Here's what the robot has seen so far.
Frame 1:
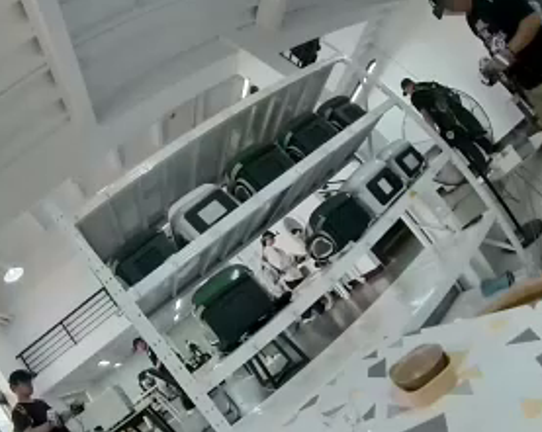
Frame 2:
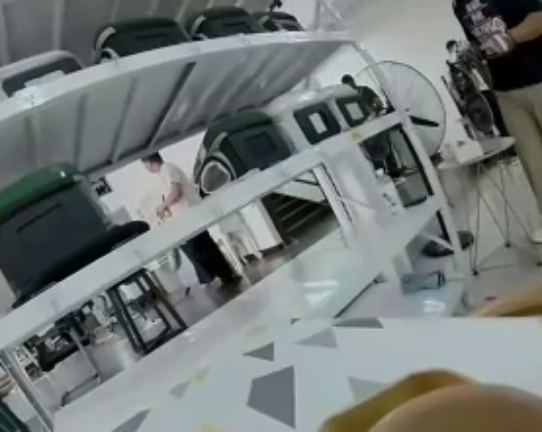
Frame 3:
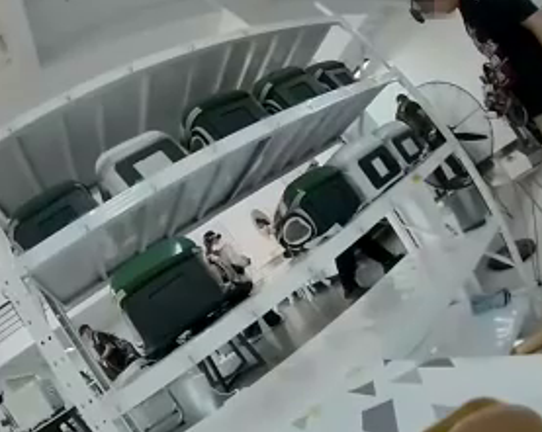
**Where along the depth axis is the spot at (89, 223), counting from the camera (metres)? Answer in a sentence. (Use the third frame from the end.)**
As far as I can tell, the spot at (89, 223) is 1.19 meters from the camera.

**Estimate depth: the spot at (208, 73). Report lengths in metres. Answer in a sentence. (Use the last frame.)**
The picture puts the spot at (208, 73) at a depth of 1.36 meters.

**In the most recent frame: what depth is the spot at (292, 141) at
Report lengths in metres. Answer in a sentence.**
The picture puts the spot at (292, 141) at a depth of 1.45 meters.

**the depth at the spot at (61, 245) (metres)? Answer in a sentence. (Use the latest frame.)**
The camera sees the spot at (61, 245) at a depth of 0.61 meters.

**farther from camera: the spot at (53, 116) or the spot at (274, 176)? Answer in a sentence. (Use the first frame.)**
For the spot at (53, 116) versus the spot at (274, 176), the deeper object is the spot at (53, 116).

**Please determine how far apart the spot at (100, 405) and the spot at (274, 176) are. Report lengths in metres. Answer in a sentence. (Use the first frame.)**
In the real scene, the spot at (100, 405) and the spot at (274, 176) are separated by 1.96 meters, point to point.

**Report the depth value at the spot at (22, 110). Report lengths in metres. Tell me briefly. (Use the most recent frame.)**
The spot at (22, 110) is at a depth of 1.48 meters.

